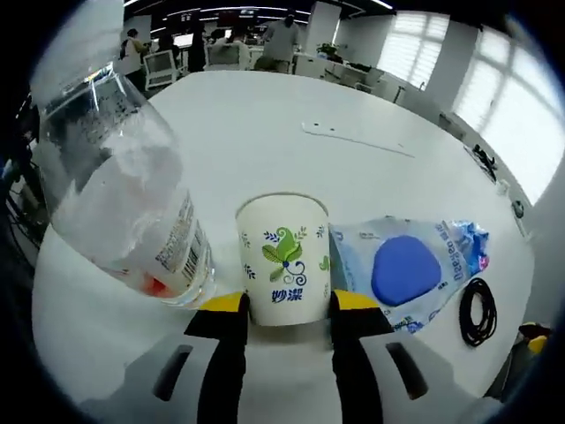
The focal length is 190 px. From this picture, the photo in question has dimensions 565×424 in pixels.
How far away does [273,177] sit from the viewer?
22.8cm

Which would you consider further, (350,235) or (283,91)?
(283,91)

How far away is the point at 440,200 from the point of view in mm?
280

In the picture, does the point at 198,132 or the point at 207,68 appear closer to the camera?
the point at 198,132

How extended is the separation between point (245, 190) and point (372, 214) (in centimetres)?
15.6

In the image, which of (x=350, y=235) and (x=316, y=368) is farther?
(x=350, y=235)

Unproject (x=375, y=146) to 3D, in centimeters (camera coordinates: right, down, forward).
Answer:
(18.0, -13.4, 34.2)

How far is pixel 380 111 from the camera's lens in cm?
55.5

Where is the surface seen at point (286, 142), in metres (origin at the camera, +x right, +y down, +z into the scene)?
(-0.004, -0.108, 0.284)

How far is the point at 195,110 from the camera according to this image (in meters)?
0.326

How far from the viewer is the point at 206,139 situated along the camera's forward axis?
261 mm

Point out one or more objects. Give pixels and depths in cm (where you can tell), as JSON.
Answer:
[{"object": "clear plastic water bottle", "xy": [124, 190]}, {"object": "paper cup", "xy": [282, 259], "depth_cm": 9.3}, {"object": "thin pale strip", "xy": [357, 140], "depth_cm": 34.1}, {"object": "coiled black cable", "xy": [477, 311]}]

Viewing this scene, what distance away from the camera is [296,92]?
485 mm

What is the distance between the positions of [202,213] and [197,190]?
0.035 meters

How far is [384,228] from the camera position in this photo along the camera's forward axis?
0.621ft

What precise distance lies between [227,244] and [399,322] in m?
0.180

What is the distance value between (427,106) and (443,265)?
1.695 metres

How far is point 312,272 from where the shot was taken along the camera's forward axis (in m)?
0.096
